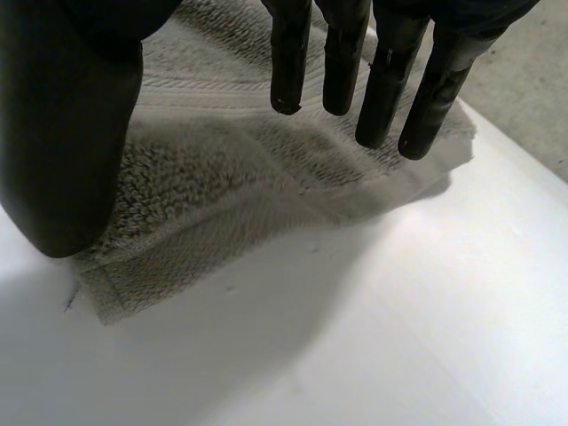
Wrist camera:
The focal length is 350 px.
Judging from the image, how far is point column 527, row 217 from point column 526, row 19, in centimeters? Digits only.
38.1
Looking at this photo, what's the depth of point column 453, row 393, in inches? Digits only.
4.8
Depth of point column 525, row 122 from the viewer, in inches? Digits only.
21.0
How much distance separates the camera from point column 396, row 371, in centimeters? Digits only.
11.9
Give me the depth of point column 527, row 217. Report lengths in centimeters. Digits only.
29.0
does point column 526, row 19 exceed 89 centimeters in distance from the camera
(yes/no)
no
